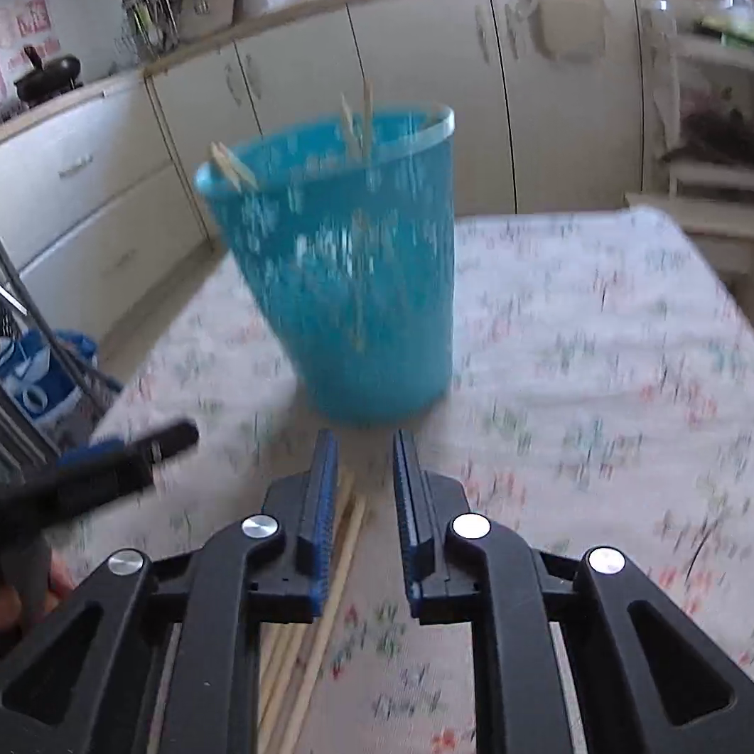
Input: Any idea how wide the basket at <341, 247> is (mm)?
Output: 105
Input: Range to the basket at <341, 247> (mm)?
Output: 177
